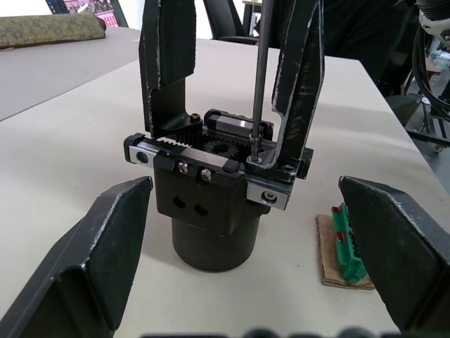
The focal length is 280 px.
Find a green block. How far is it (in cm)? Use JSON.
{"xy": [354, 271], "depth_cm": 14.0}
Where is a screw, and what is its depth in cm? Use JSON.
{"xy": [181, 165], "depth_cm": 10.7}
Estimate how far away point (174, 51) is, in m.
0.107
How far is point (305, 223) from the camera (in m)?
0.176
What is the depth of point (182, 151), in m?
0.115
